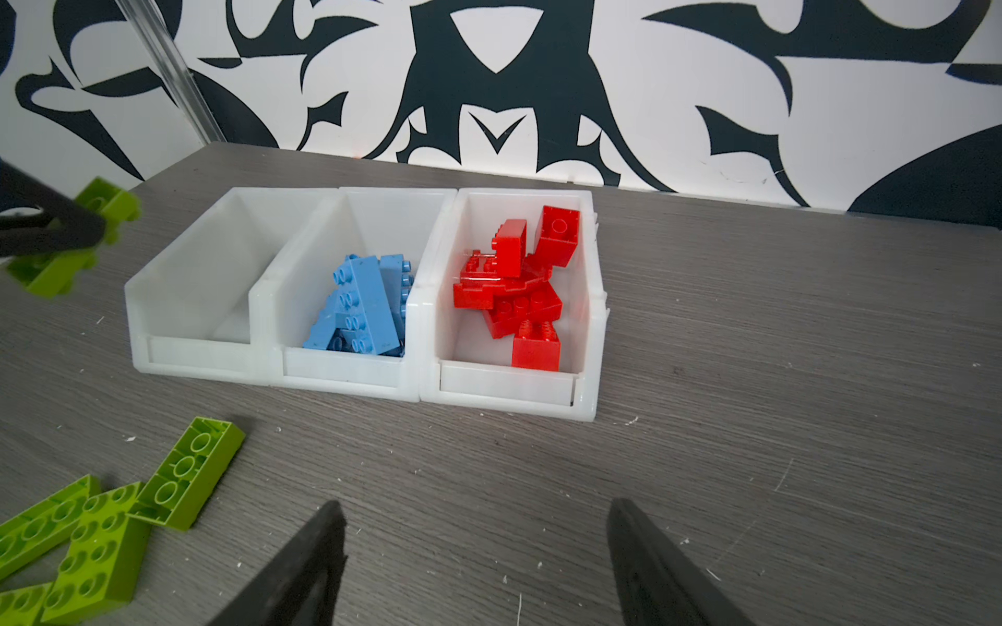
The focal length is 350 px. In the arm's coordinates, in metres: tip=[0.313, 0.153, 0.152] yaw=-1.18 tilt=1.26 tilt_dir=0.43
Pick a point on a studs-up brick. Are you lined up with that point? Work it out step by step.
Studs-up brick: pixel (537, 342)
Going straight down, the gripper lands at: (504, 605)
Error right in the image ≈ 0.032 m
Error up in the image ≈ 0.122 m
Image right, in the arm's axes = (cos(yaw), sin(yaw)) = (cos(-1.18), sin(-1.18)) = (0.381, -0.925)
Image up, in the arm's axes = (-sin(yaw), cos(yaw)) = (0.925, 0.381)
Move = error right * image right + error up * image up = 0.032 * (0.381, -0.925) + 0.122 * (0.925, 0.381) = (0.125, 0.017) m
Goal = tip + move = (0.313, 0.153) + (0.125, 0.017) = (0.438, 0.170) m
Length of the move = sqrt(0.125^2 + 0.017^2) = 0.126 m
Lined up (within 0.02 m)? 0.126 >= 0.02, so no
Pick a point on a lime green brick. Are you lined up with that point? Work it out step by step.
Lime green brick: pixel (182, 483)
Going straight down, the gripper lands at: (504, 605)
Error right in the image ≈ -0.213 m
Error up in the image ≈ 0.063 m
Image right, in the arm's axes = (cos(yaw), sin(yaw)) = (cos(-1.18), sin(-1.18)) = (0.381, -0.925)
Image up, in the arm's axes = (-sin(yaw), cos(yaw)) = (0.925, 0.381)
Move = error right * image right + error up * image up = -0.213 * (0.381, -0.925) + 0.063 * (0.925, 0.381) = (-0.023, 0.221) m
Goal = tip + move = (0.313, 0.153) + (-0.023, 0.221) = (0.290, 0.374) m
Length of the move = sqrt((-0.023)^2 + 0.221^2) = 0.222 m
Lined up (within 0.02 m)? 0.222 >= 0.02, so no
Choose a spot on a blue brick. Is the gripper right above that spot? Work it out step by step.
Blue brick: pixel (356, 277)
Going straight down, the gripper lands at: (504, 605)
Error right in the image ≈ -0.096 m
Error up in the image ≈ 0.175 m
Image right, in the arm's axes = (cos(yaw), sin(yaw)) = (cos(-1.18), sin(-1.18)) = (0.381, -0.925)
Image up, in the arm's axes = (-sin(yaw), cos(yaw)) = (0.925, 0.381)
Move = error right * image right + error up * image up = -0.096 * (0.381, -0.925) + 0.175 * (0.925, 0.381) = (0.125, 0.155) m
Goal = tip + move = (0.313, 0.153) + (0.125, 0.155) = (0.438, 0.308) m
Length of the move = sqrt(0.125^2 + 0.155^2) = 0.199 m
Lined up (within 0.02 m)? 0.199 >= 0.02, so no
